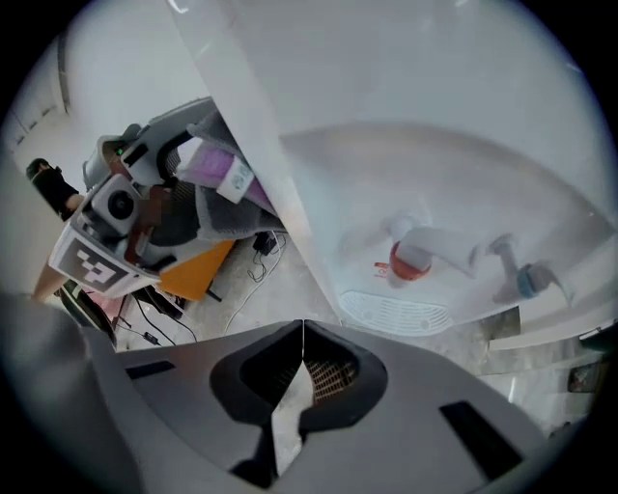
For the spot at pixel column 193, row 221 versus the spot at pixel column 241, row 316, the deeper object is the spot at pixel column 241, row 316.
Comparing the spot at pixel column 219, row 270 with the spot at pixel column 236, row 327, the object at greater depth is the spot at pixel column 219, row 270.
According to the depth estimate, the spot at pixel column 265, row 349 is 66 millimeters from the camera.
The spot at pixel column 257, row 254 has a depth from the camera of 999 millimeters.
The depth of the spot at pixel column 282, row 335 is 83 millimeters.
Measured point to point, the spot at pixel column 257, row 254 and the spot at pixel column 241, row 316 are 431 millimeters apart.
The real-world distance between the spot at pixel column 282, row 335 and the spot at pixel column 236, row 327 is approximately 854 millimeters.
